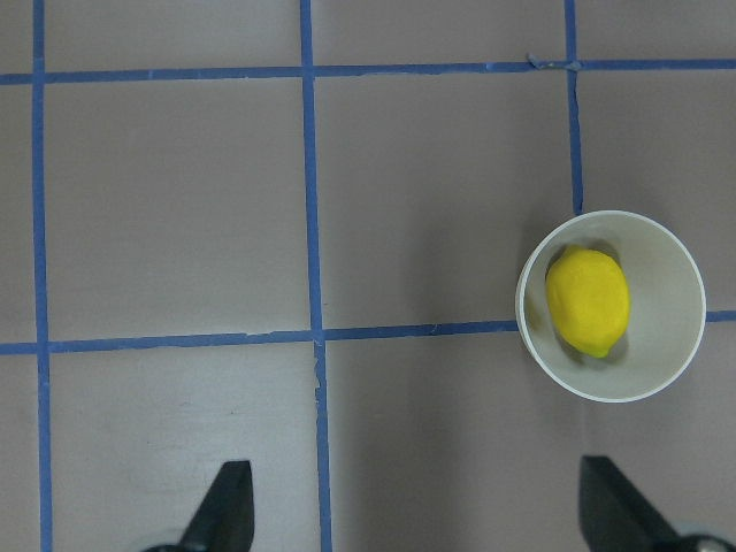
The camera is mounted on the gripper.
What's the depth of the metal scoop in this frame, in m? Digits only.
Not in the image

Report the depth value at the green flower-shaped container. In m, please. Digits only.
Not in frame

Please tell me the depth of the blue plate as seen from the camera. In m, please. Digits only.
Blue plate not visible

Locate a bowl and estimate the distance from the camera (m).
(673,339), 0.440 m

